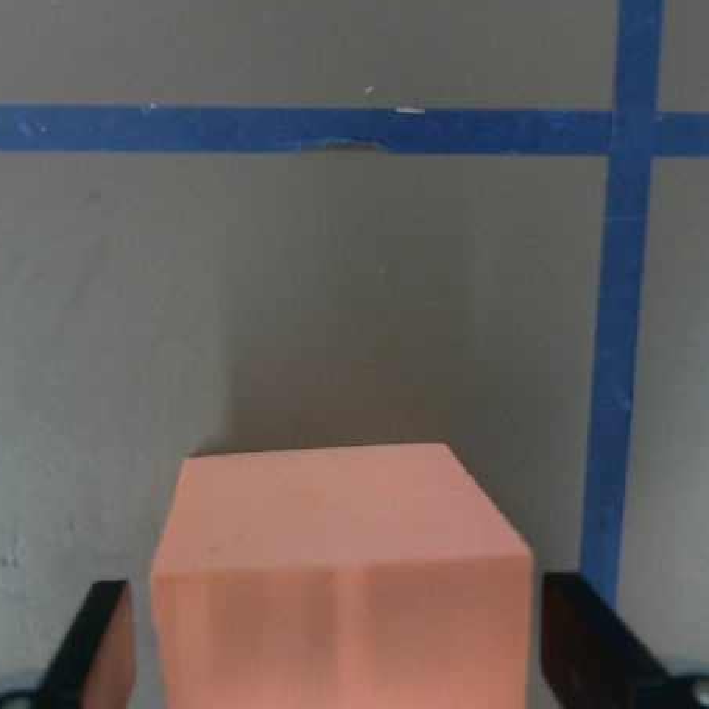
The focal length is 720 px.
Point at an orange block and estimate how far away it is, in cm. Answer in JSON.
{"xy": [354, 577], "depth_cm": 12.0}
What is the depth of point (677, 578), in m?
0.179
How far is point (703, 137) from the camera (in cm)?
16.1
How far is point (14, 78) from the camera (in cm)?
15.8
